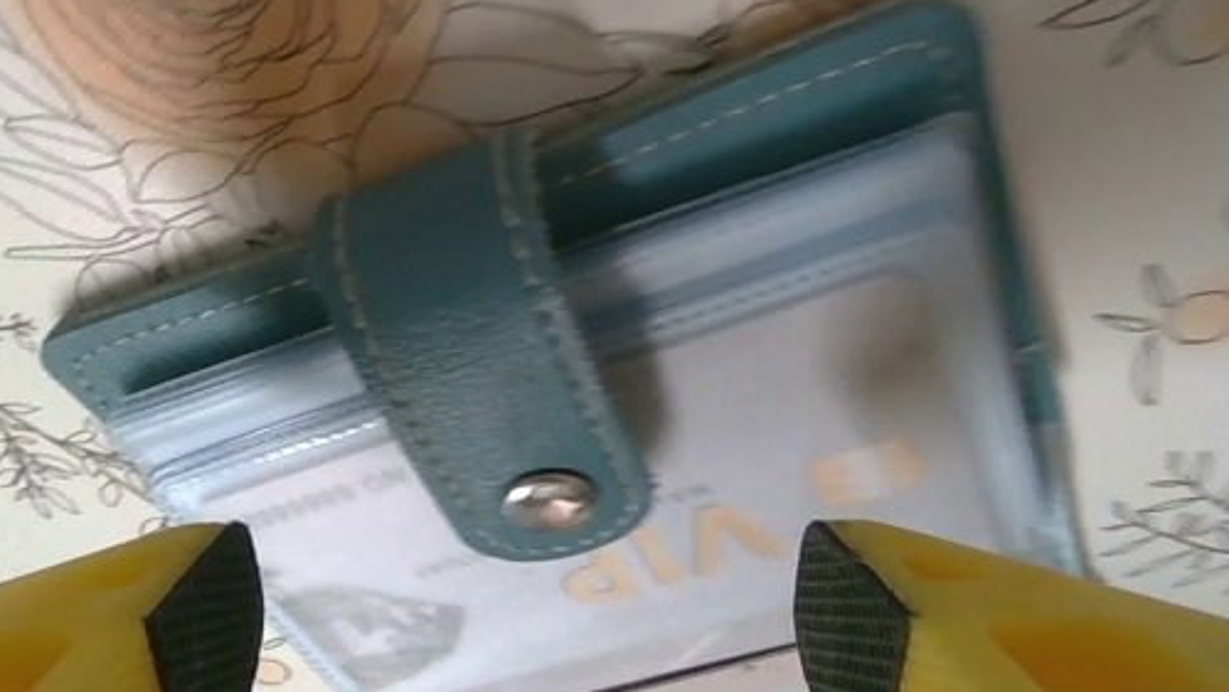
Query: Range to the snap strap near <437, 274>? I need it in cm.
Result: I'd say 8.6 cm.
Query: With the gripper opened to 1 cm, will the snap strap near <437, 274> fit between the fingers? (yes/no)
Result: no
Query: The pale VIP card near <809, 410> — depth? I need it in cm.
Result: It's about 10.3 cm away.
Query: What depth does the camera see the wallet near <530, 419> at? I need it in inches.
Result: Around 3.6 in.
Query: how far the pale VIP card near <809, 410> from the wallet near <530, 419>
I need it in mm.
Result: Straight line: 32 mm.
